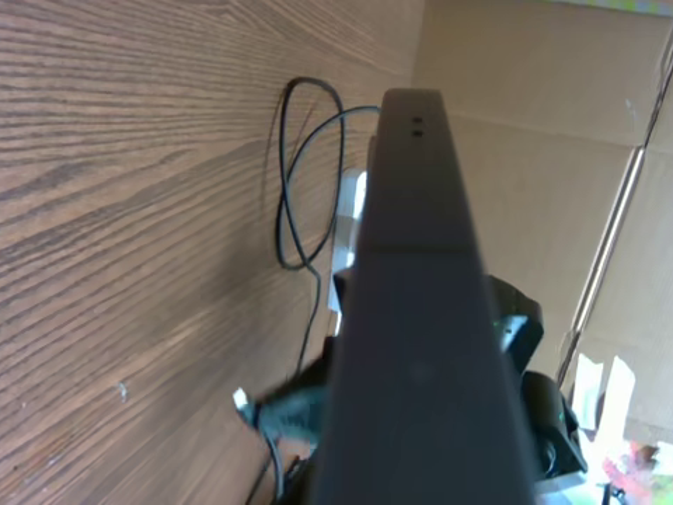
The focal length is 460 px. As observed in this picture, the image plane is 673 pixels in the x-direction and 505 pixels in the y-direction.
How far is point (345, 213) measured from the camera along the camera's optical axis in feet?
1.97

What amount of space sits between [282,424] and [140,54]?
0.23 metres

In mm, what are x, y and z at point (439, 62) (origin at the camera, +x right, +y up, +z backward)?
(197, 362, -851)

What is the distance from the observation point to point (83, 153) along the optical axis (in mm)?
215

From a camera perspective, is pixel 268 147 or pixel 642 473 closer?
pixel 268 147

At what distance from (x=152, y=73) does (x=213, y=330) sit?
0.644 ft

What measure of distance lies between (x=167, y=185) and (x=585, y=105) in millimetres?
789

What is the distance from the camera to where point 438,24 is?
0.83 meters

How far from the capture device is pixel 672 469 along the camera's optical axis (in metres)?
0.93

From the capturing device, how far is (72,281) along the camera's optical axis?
22.6 cm

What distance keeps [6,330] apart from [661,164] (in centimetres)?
94.7

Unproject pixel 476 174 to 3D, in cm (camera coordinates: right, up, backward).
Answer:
(27.8, 15.5, -88.5)

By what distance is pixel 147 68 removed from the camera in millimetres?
239

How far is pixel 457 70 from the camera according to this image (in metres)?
0.84

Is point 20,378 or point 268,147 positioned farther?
point 268,147

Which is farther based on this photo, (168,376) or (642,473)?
(642,473)

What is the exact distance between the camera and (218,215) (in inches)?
13.14
